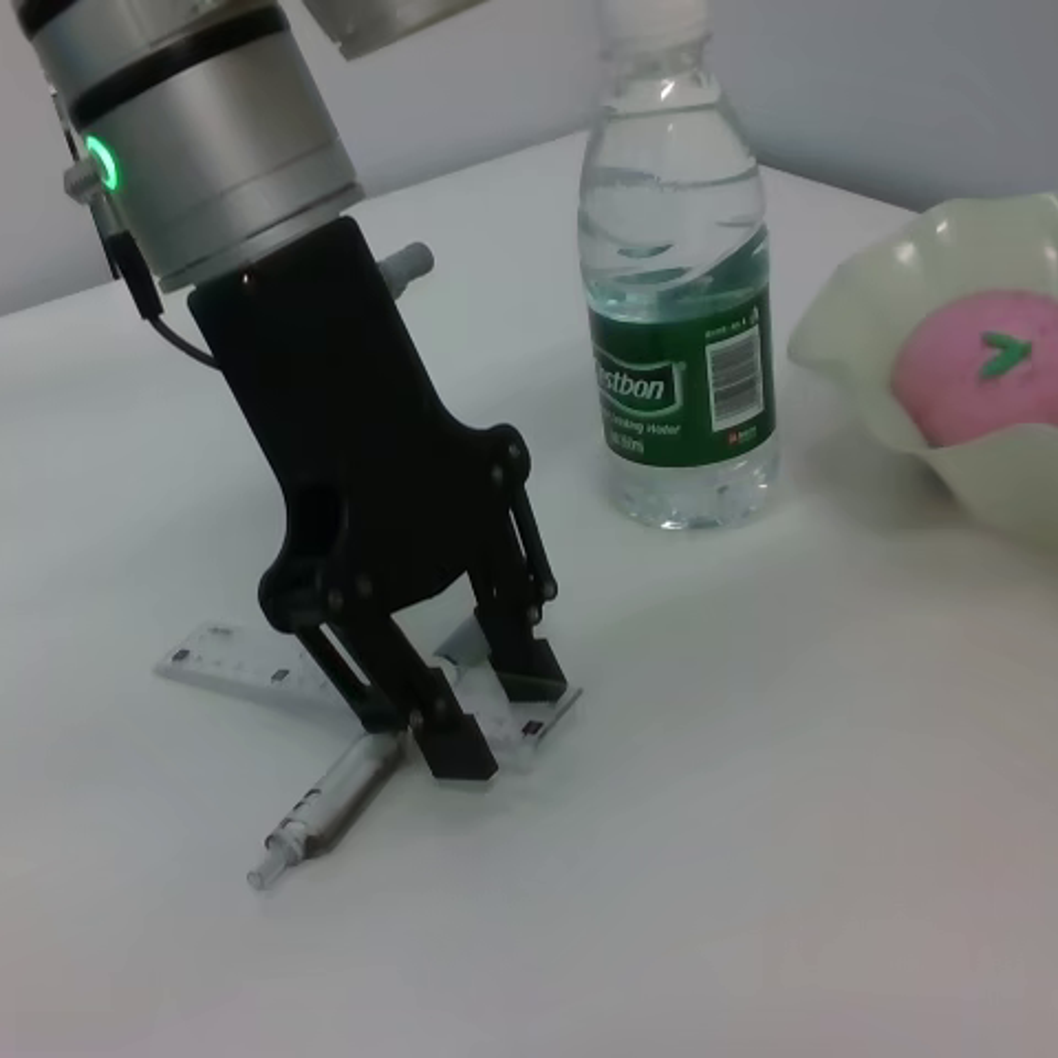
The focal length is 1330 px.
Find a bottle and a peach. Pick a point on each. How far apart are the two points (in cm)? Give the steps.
Bottle: at (682, 300), depth ≈ 41.7 cm
Peach: at (1003, 364), depth ≈ 42.2 cm
Difference in the image plane ≈ 10.3 cm
Depth difference = 42.2 - 41.7 = 0.5 cm
Straight-line distance = √(difference in the image plane² + depth difference²) = √(10.3² + 0.5²) = 10.3 cm
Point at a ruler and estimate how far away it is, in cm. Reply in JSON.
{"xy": [270, 673], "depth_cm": 44.3}
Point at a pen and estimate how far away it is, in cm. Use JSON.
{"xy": [327, 805], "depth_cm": 37.1}
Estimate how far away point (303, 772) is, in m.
0.399
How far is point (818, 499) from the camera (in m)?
0.468
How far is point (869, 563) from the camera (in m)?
0.432
